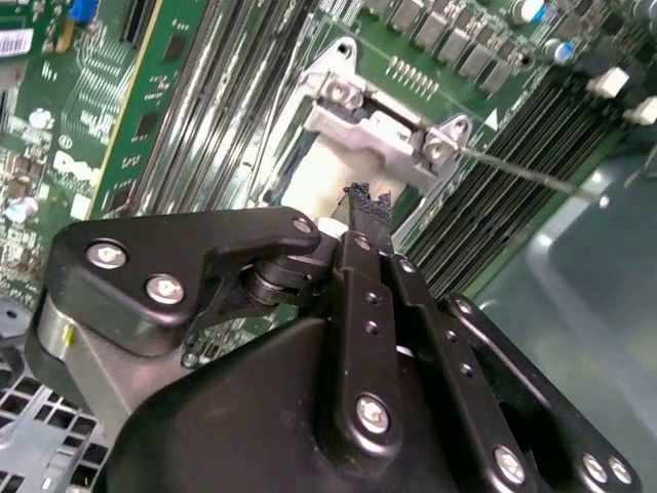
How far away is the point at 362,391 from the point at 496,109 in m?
0.139

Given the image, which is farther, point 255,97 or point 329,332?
point 255,97

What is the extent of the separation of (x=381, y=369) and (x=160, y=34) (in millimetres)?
118

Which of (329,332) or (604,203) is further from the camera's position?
(604,203)

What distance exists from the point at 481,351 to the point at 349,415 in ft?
0.198

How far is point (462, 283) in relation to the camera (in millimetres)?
204

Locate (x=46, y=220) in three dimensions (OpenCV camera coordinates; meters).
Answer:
(-0.130, -0.011, 0.187)

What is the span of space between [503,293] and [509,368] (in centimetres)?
10.3

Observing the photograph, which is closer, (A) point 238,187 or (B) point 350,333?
(B) point 350,333

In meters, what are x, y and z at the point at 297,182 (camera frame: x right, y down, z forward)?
(-0.012, -0.026, 0.170)

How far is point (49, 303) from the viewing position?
0.070 meters

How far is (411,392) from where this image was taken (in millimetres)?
82

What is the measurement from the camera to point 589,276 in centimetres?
16.0

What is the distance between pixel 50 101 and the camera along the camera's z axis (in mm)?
159

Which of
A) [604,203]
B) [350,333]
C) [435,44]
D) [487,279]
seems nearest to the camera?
[350,333]

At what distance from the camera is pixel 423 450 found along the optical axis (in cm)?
7.0

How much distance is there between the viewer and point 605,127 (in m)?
0.163

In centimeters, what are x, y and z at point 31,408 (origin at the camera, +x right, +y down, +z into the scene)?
(-17.3, 9.6, 23.6)

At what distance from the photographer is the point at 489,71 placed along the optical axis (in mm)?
151

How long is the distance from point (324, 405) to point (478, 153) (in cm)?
13.9

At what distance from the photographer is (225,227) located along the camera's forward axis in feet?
0.315

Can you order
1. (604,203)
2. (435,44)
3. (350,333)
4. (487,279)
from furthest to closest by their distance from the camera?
(487,279), (604,203), (435,44), (350,333)

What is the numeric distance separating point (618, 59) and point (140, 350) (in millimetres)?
186
